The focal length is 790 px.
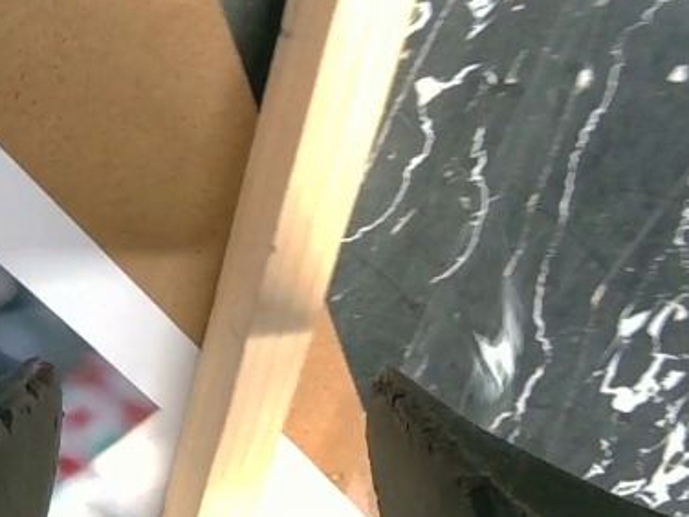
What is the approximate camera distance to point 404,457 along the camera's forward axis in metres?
0.116

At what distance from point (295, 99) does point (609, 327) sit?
133 millimetres

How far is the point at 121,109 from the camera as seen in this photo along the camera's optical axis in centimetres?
14.6

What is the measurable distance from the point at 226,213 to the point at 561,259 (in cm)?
9.6

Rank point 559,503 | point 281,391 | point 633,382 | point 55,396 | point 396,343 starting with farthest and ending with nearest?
1. point 633,382
2. point 396,343
3. point 281,391
4. point 55,396
5. point 559,503

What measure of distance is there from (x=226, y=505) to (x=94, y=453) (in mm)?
34

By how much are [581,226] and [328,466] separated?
9.1cm

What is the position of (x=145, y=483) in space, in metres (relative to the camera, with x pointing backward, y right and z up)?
(-0.192, -0.050, -0.056)

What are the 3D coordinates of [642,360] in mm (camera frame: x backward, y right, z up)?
(-252, 88, -31)

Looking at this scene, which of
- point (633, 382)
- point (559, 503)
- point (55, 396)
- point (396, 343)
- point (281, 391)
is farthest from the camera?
point (633, 382)

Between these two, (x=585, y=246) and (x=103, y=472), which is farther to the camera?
(x=585, y=246)

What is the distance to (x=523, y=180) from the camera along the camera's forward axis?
198mm

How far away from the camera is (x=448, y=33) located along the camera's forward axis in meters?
0.171

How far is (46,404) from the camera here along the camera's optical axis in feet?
0.422

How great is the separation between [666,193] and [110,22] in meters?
0.151

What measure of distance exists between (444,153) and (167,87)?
2.66 inches

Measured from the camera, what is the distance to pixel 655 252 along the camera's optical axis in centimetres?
23.0

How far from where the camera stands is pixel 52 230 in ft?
0.495

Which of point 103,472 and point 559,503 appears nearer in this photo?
point 559,503

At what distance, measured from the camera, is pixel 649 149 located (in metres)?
0.209

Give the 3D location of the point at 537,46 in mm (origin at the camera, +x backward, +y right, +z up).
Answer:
(-182, 41, 46)

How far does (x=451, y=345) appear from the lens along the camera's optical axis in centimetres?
21.6

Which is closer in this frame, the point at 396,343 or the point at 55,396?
the point at 55,396
